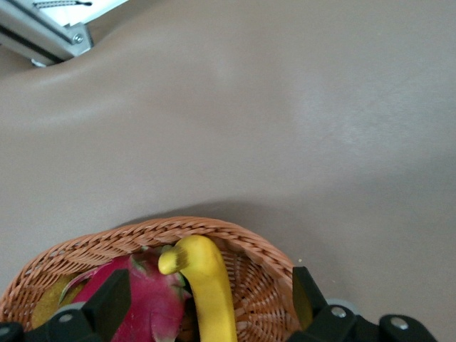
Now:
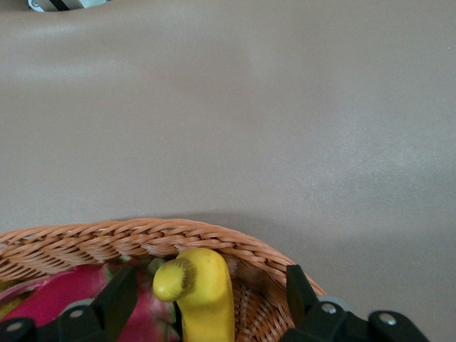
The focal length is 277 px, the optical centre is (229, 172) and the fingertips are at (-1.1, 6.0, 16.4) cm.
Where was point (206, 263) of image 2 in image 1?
[194, 246]
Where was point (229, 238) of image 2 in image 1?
[211, 225]
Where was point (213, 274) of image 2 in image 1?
[201, 252]
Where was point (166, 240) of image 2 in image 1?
[169, 233]
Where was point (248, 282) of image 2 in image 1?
[236, 251]
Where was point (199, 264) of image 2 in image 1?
[189, 247]
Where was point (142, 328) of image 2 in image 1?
[161, 293]
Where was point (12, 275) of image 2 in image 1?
[73, 269]
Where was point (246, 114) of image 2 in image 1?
[219, 121]
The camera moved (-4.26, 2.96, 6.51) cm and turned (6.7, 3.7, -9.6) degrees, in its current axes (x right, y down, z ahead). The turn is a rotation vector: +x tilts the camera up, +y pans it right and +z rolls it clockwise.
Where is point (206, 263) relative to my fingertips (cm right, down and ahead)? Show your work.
Match in image 1: (194, 246)
Lens distortion: small
Without the rotation = (194, 246) rotated by (-6.7, -3.7, 9.6) degrees = (159, 274)
Shift in x = 159 - 206 = -47 px
Pixels from centre = 159 - 229 = -70 px
Depth = (focal length * move right - pixels from centre * move ahead) / shift = (277 * (-4.26) - (-70) * 6.51) / (-47) = (-1180.02 - (-455.7)) / (-47) = -724.32 / (-47) = 15.4 cm
Right of the camera = (x - centre x) * depth / focal length = (206 - 229) * 15.4 / 277 = -1.3 cm
Down from the camera = (y - centre y) * depth / focal length = (263 - 172) * 15.4 / 277 = 5.1 cm
From the fingertips = (right, down, depth) - fingertips = (-1.3, 5.1, 15.4) - (-1.1, 6.0, 16.4) = (-0.2, -0.9, -1.0) cm
If I closed now, would that point be between the fingertips? yes
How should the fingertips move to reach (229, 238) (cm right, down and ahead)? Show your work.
Match in image 1: (211, 225)
Lens distortion: small
Without the rotation = (211, 225) rotated by (-6.7, -3.7, 9.6) degrees = (180, 254)
Shift in x = 180 - 229 = -49 px
Pixels from centre = 180 - 229 = -49 px
Depth = (focal length * move right - pixels from centre * move ahead) / shift = (277 * (-4.26) - (-49) * 6.51) / (-49) = (-1180.02 - (-318.99)) / (-49) = -861.03 / (-49) = 17.6 cm
Right of the camera = (x - centre x) * depth / focal length = (229 - 229) * 17.6 / 277 = 0.0 cm
Down from the camera = (y - centre y) * depth / focal length = (238 - 172) * 17.6 / 277 = 4.2 cm
From the fingertips = (right, down, depth) - fingertips = (0.0, 4.2, 17.6) - (-1.1, 6.0, 16.4) = (1.1, -1.8, 1.2) cm
If I closed now, would that point be between the fingertips? maybe
